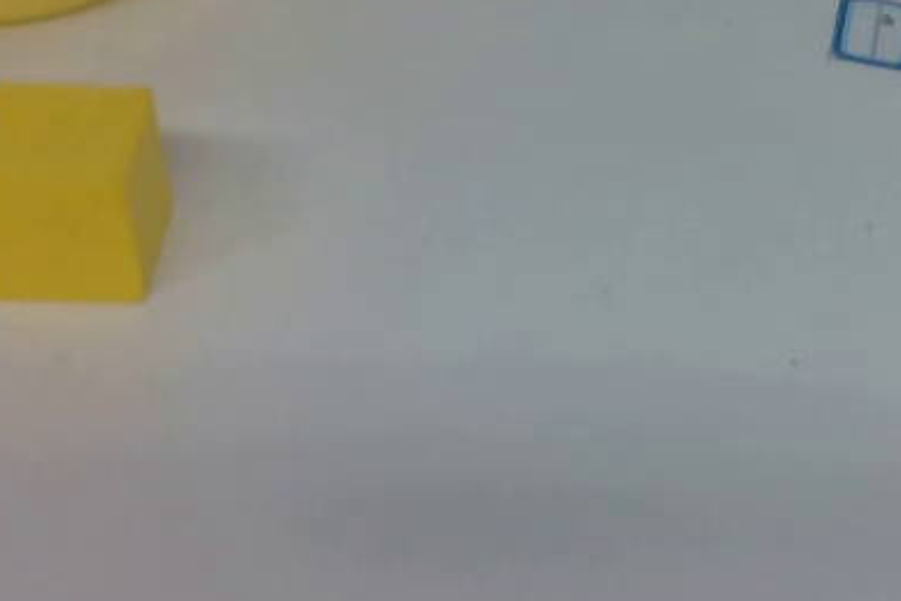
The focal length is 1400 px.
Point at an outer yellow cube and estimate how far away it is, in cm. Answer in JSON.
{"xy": [57, 173], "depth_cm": 30.4}
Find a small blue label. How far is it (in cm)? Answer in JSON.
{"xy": [874, 26], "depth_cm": 45.1}
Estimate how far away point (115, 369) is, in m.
0.314
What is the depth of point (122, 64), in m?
0.397
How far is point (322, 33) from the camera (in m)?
0.419
